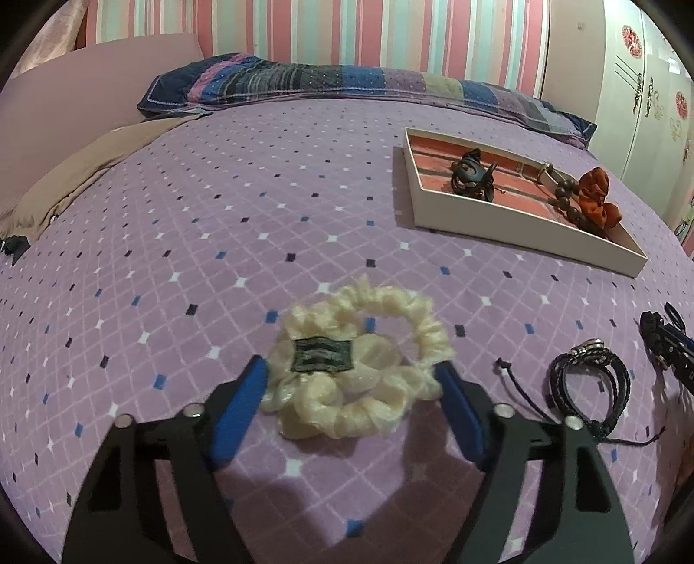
Compute the depth of the point at 480,289 in camera coordinates. (Unit: m) Digits only.
=> 0.170
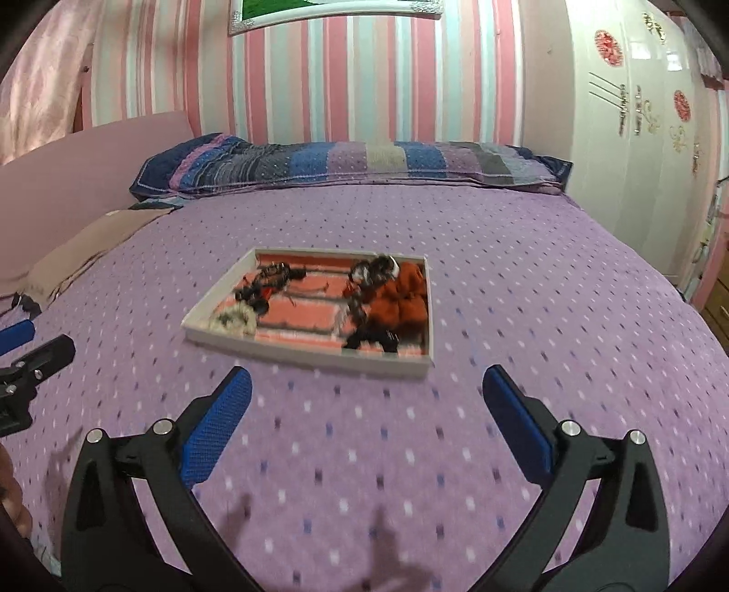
Compute the depth of the point at 544,99 in camera coordinates. (Unit: m) Digits only.
=> 1.067
